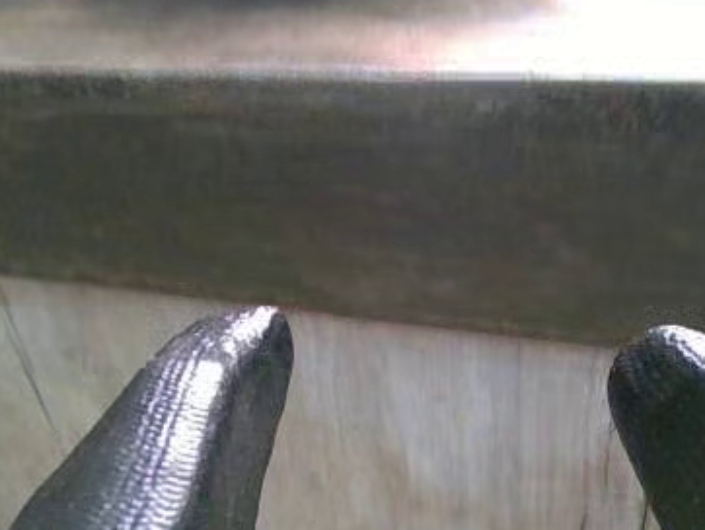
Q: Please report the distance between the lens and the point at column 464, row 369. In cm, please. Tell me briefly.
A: The distance from the camera to the point at column 464, row 369 is 28 centimetres.
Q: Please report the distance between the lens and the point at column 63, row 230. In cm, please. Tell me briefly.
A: The distance from the camera to the point at column 63, row 230 is 27 centimetres.
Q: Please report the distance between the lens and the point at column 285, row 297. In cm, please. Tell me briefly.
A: The distance from the camera to the point at column 285, row 297 is 26 centimetres.
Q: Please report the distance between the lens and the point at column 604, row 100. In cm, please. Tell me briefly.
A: The distance from the camera to the point at column 604, row 100 is 18 centimetres.
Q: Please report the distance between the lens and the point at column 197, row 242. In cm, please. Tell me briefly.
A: The distance from the camera to the point at column 197, row 242 is 25 centimetres.
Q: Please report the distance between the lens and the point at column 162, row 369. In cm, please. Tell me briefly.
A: The distance from the camera to the point at column 162, row 369 is 8 centimetres.
